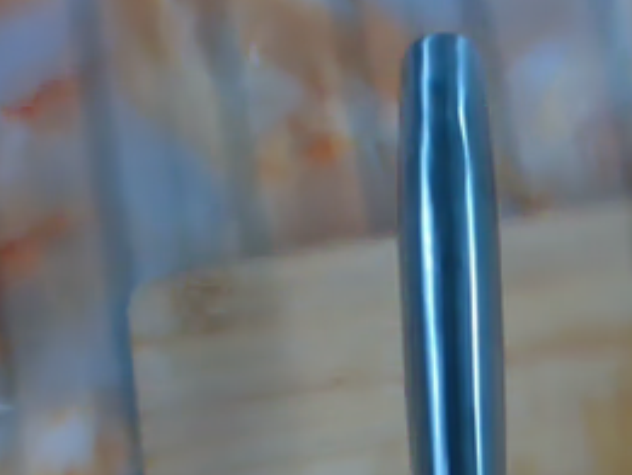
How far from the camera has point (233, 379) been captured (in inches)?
12.45

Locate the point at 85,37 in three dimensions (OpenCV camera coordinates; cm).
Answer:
(-7.0, -6.2, 35.6)

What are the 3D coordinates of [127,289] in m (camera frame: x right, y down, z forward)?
(-0.056, 0.016, 0.340)

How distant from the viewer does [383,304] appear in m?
0.315

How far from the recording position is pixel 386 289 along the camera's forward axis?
315 millimetres

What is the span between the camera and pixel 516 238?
31.4cm

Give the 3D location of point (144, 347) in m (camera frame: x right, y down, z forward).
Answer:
(-0.048, 0.031, 0.321)

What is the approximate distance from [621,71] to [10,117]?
0.617 feet

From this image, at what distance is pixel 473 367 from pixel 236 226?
194 mm

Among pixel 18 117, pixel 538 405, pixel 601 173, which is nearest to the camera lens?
pixel 538 405

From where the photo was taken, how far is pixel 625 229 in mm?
309

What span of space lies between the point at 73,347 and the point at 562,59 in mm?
172

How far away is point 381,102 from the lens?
1.113ft

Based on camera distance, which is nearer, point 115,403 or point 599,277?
point 599,277

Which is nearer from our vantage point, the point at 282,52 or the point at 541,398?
the point at 541,398

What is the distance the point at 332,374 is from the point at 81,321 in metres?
0.080

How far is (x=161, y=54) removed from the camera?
351 mm

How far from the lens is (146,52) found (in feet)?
1.155

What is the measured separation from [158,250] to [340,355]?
0.067 meters

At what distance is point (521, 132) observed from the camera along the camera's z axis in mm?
332

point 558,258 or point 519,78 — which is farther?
point 519,78

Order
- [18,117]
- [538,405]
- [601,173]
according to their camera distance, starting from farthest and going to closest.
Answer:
[18,117], [601,173], [538,405]

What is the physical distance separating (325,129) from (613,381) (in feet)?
0.382
